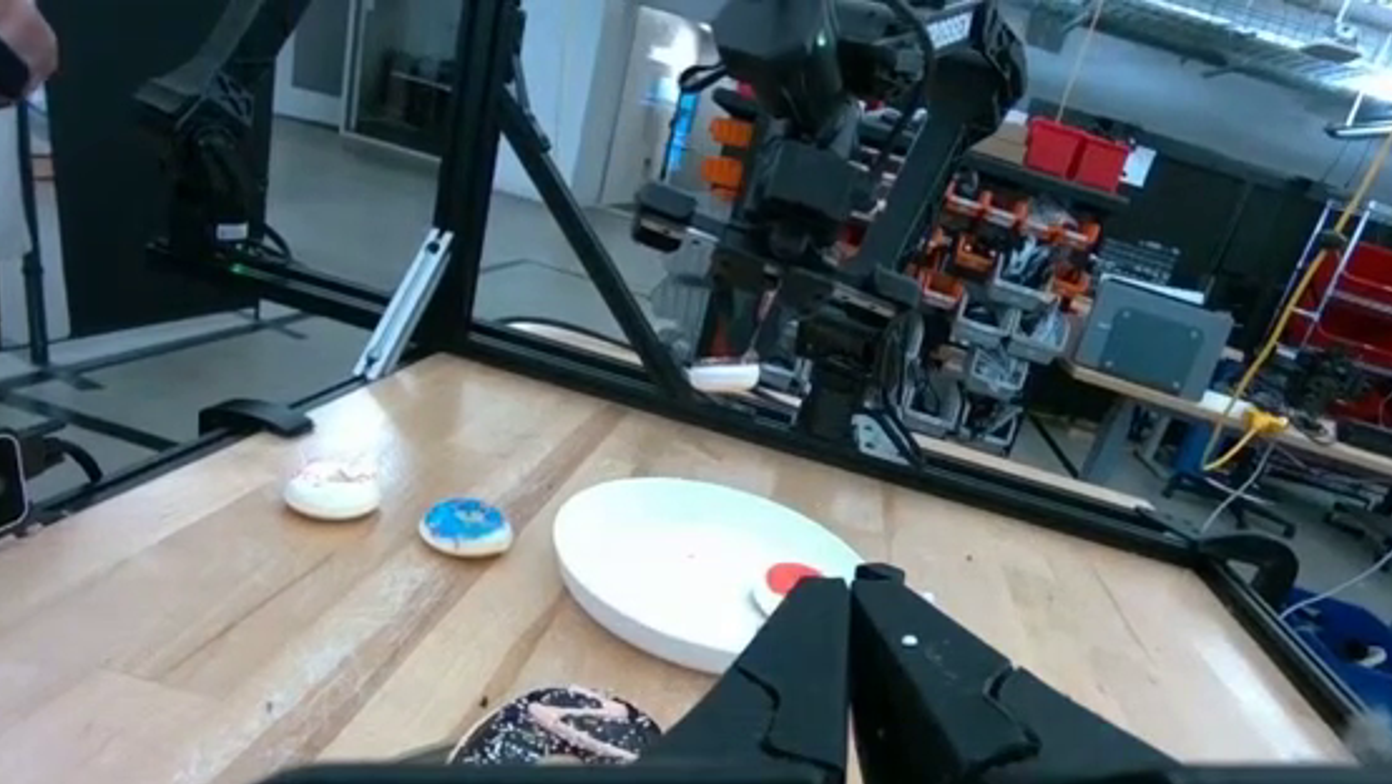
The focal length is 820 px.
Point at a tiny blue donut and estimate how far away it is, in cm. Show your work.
Pixel: (468, 528)
Edges: (420, 527), (511, 527)
Size in pixels = 511 - 420 = 91 px
Physical size ≈ 4.7 cm
Depth = focal length · physical size / size in pixels = 820 · 4.7 / 91 = 42.4 cm
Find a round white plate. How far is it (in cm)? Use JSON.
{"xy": [669, 544], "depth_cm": 49.3}
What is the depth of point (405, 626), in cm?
37.2
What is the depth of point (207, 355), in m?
2.506
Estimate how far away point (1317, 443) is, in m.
2.192
